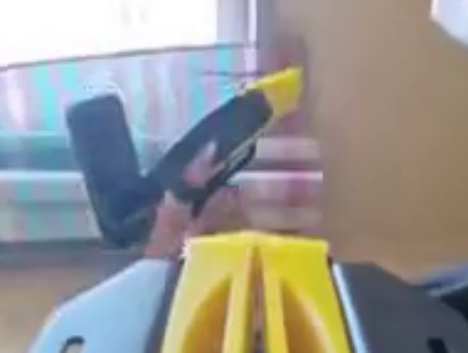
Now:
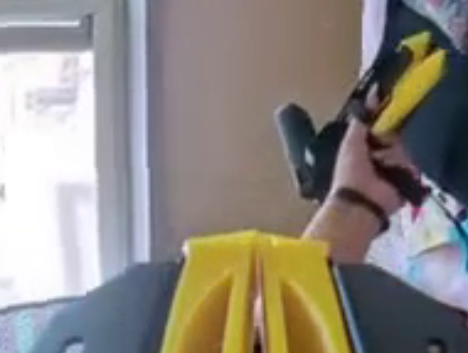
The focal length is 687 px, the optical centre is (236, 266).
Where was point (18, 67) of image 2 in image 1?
out of view
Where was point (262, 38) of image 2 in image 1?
out of view
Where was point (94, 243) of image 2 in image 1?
out of view
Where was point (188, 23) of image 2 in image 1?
out of view
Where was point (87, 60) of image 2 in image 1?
out of view
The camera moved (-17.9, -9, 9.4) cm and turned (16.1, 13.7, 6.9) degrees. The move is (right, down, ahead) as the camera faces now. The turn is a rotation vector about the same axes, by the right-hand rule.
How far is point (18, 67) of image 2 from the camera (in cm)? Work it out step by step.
In image 1: out of view, so can't triangulate
Estimated depth ≈ 151.7 cm
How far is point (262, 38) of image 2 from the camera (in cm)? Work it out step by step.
In image 1: out of view, so can't triangulate
Estimated depth ≈ 146.9 cm
